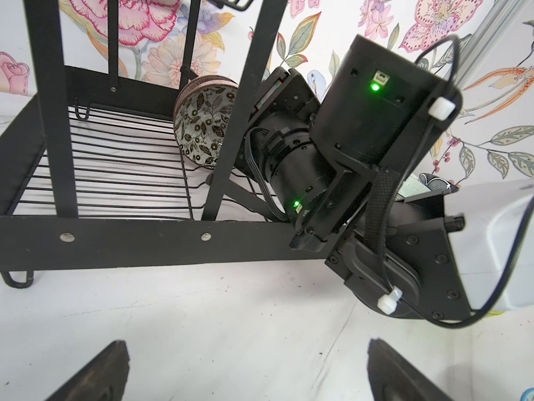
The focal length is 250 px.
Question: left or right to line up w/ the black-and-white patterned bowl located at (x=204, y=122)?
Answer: Left.

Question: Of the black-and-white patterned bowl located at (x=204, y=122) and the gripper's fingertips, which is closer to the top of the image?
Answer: The black-and-white patterned bowl located at (x=204, y=122).

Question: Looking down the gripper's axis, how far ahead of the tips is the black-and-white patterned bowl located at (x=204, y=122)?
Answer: 0.274m.

